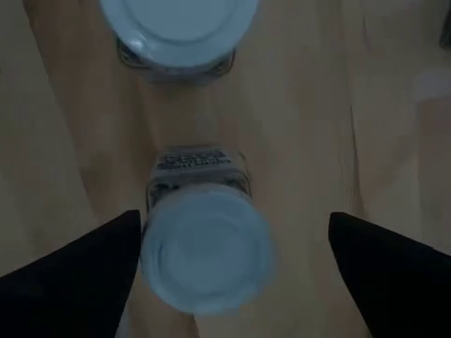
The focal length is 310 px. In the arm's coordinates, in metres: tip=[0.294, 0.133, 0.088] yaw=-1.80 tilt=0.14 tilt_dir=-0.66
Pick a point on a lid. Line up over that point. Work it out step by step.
Lid: pixel (206, 256)
Spot straight below the gripper: (241, 222)
Error right in the image ≈ -0.013 m
Error up in the image ≈ -0.008 m
Image right, in the arm's axes = (cos(yaw), sin(yaw)) = (cos(-1.80), sin(-1.80)) = (-0.227, -0.974)
Image up, in the arm's axes = (-sin(yaw), cos(yaw)) = (0.974, -0.227)
Move = error right × image right + error up × image up = -0.013 × (-0.227, -0.974) + (-0.008) × (0.974, -0.227) = (-0.005, 0.014) m
Target = tip + move = (0.294, 0.133) + (-0.005, 0.014) = (0.289, 0.147) m
Distance to move = √((-0.005)² + 0.014²) = 0.015 m
Already lined up (within 0.02 m)? 0.015 < 0.02, so yes
